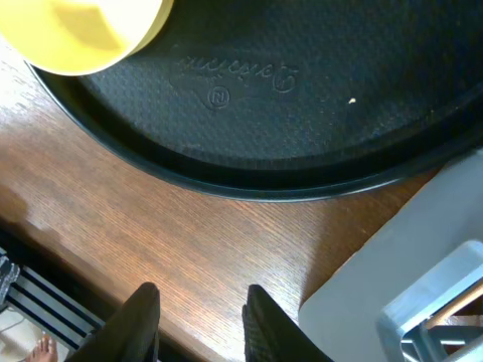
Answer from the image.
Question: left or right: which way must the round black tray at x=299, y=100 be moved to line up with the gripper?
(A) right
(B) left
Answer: B

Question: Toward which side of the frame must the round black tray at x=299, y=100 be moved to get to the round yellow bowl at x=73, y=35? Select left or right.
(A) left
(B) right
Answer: A

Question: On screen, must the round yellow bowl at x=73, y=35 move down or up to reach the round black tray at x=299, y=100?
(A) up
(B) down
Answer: B

